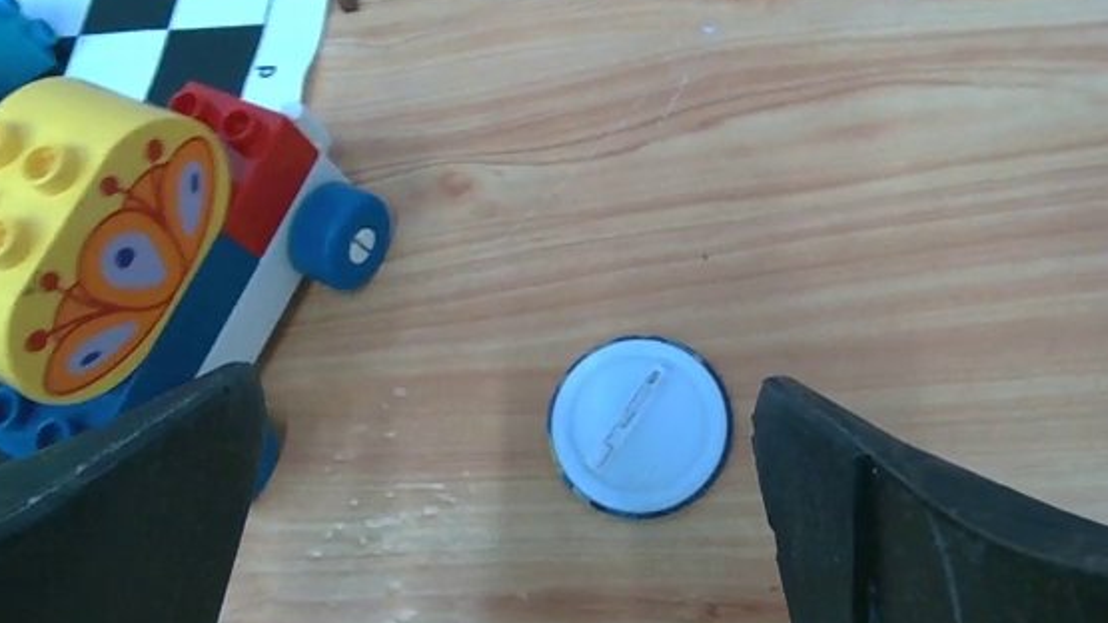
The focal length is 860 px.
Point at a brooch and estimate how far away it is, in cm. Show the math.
Pixel: (637, 428)
Endpoints: (548, 427), (731, 427)
Apparent size = 731 - 548 = 183 px
Actual size ≈ 4.3 cm
Distance from the camera = focal length · actual size / apparent size = 860 · 4.3 / 183 = 20.2 cm
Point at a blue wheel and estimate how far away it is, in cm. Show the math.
Pixel: (344, 234)
Endpoints: (315, 280), (363, 190)
Apparent size = √((363 - 315)² + (280 - 190)²) = 102 px
Actual size ≈ 2.6 cm
Distance from the camera = focal length · actual size / apparent size = 860 · 2.6 / 102 = 21.9 cm
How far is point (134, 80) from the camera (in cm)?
27.9
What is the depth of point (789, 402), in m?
0.127
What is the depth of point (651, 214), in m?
0.221
